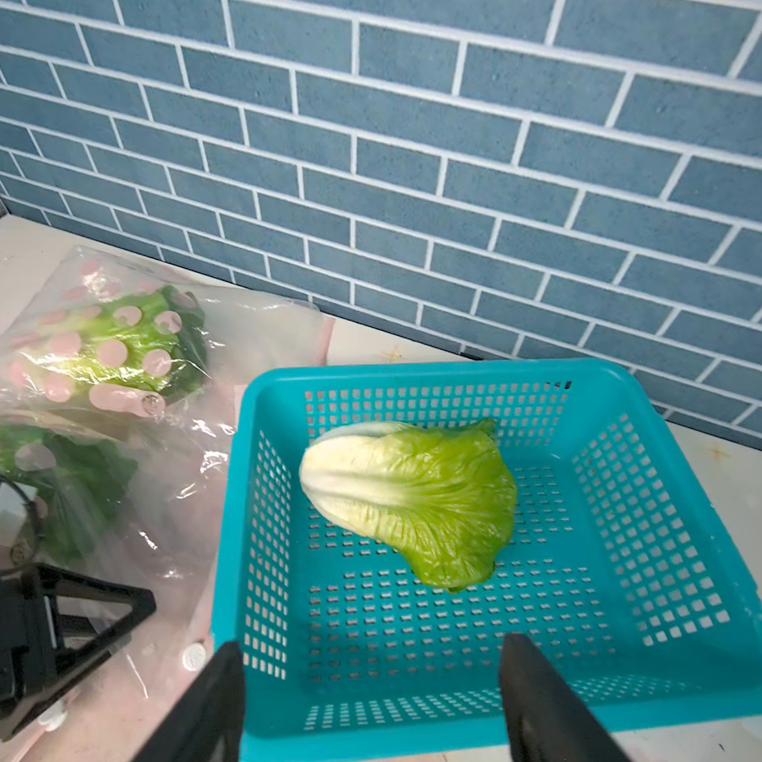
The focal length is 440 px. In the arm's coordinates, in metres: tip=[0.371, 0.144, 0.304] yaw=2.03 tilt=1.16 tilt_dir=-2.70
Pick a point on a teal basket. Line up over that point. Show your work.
Teal basket: pixel (611, 540)
Going straight down, the gripper lands at: (348, 738)
Gap right in the image: about 0.235 m
Gap up in the image: about 0.147 m
Image right, in the arm's axes = (cos(yaw), sin(yaw)) = (cos(2.03), sin(2.03)) = (-0.443, 0.896)
Image up, in the arm's axes = (-sin(yaw), cos(yaw)) = (-0.896, -0.443)
Move = gap right * image right + gap up * image up = 0.235 * (-0.443, 0.896) + 0.147 * (-0.896, -0.443) = (-0.236, 0.145) m
Goal = tip + move = (0.371, 0.144) + (-0.236, 0.145) = (0.135, 0.289) m
Length of the move = sqrt((-0.236)^2 + 0.145^2) = 0.277 m
Already lined up (within 0.02 m)? 0.277 >= 0.02, so no
